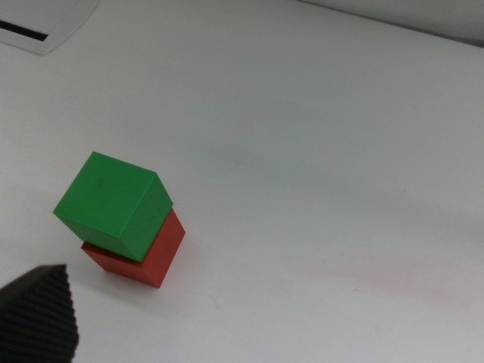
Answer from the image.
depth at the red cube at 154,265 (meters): 0.394
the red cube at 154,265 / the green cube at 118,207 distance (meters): 0.079
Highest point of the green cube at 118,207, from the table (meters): 0.109
